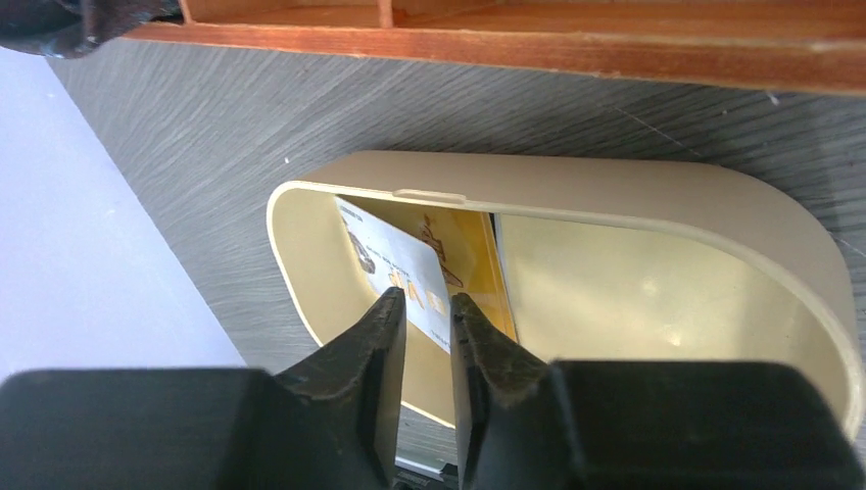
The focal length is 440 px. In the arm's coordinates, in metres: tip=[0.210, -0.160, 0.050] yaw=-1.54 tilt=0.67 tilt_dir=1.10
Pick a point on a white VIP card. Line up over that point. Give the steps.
White VIP card: at (406, 273)
Where the gripper would land: (459, 269)
Error right in the image ≈ -0.014 m
Error up in the image ≈ 0.000 m
Image right, in the arm's axes = (cos(yaw), sin(yaw)) = (cos(-1.54), sin(-1.54)) = (0.031, -1.000)
Image up, in the arm's axes = (-sin(yaw), cos(yaw)) = (1.000, 0.031)
Move = error right × image right + error up × image up = -0.014 × (0.031, -1.000) + 0.000 × (1.000, 0.031) = (0.000, 0.014) m
Goal = tip + move = (0.210, -0.160) + (0.000, 0.014) = (0.210, -0.146) m
Distance to move = √(0.000² + 0.014²) = 0.014 m
Lined up to begin with (within 0.02 m)? 0.014 < 0.02, so yes
